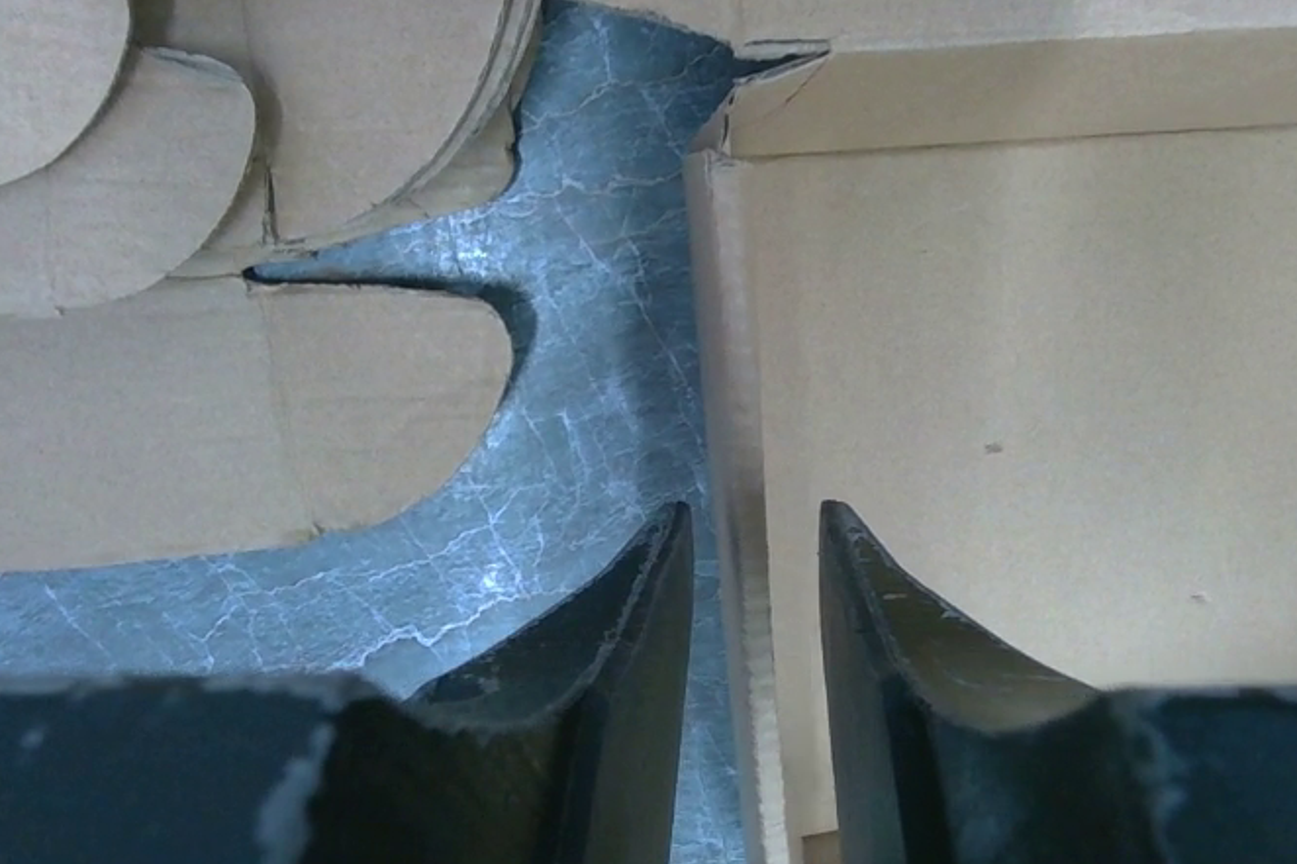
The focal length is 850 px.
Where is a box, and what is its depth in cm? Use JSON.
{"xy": [1139, 243], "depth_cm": 19.8}
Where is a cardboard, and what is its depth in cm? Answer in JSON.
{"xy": [222, 416], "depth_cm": 17.6}
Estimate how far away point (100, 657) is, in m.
0.191
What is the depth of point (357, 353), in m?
0.173
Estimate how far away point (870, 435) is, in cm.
20.1
